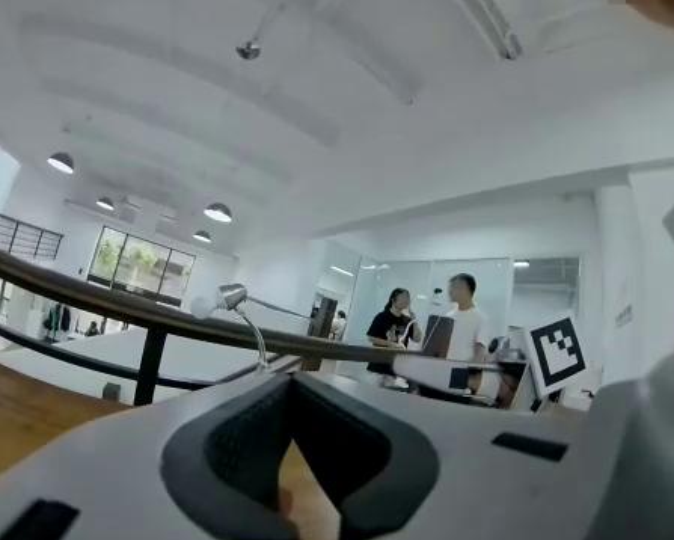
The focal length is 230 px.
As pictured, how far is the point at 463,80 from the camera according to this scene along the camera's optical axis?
1.84m

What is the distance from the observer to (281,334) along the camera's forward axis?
2.557ft

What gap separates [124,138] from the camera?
2822 mm

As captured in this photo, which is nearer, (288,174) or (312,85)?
(312,85)

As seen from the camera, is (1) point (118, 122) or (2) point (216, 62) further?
(1) point (118, 122)

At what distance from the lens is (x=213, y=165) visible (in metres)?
3.75

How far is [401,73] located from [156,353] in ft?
9.89

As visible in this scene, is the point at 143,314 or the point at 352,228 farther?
the point at 352,228

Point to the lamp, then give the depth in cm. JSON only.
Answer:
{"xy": [232, 299], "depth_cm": 44.9}

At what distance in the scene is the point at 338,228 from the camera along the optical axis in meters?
2.96

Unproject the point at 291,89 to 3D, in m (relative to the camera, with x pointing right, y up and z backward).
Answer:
(-0.478, 2.293, -2.383)

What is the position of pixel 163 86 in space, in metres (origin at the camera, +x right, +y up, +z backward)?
(-2.352, 2.697, -2.099)

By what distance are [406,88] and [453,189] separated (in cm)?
137.4

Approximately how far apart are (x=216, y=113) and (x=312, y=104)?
1.52 metres

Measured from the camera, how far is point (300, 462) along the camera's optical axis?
47.5cm

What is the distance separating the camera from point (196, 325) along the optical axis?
58.5 centimetres

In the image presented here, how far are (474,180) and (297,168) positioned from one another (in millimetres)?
3065

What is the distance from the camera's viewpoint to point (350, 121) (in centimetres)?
282.2
